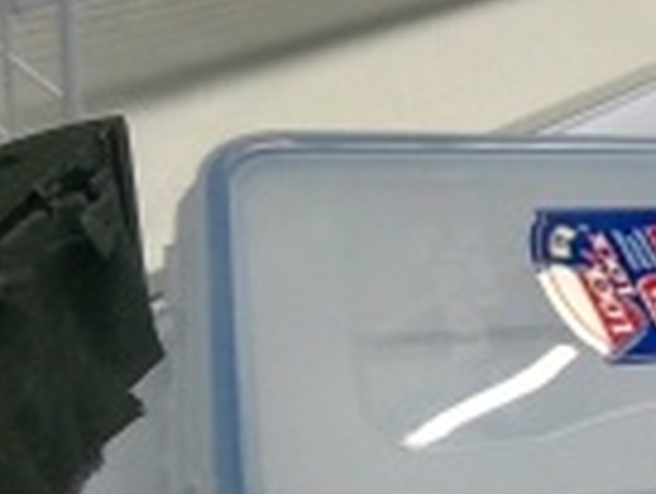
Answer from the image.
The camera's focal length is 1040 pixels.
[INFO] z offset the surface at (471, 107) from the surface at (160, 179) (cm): 5.1
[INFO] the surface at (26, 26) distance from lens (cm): 40.2
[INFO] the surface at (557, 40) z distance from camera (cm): 44.1
